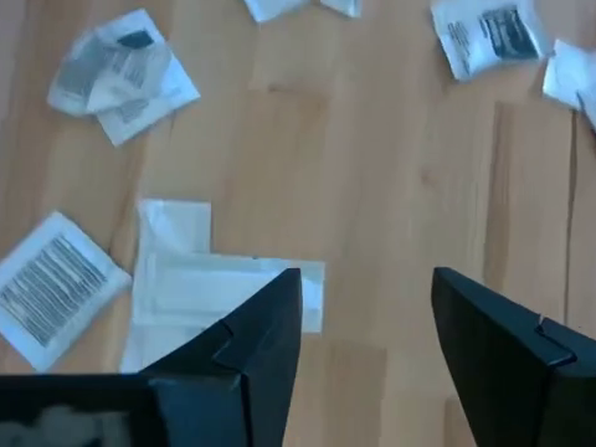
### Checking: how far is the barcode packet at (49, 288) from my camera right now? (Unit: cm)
18.9

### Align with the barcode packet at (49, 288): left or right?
left

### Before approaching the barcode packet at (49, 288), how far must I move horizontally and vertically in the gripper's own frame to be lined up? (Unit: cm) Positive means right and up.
(-14.7, -4.0)

